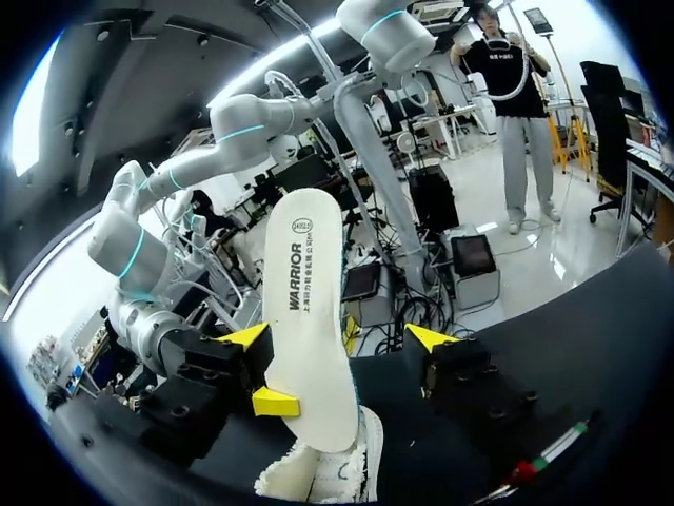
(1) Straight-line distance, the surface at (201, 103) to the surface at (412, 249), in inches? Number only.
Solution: 193.3
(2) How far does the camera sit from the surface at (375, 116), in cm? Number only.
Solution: 79.6
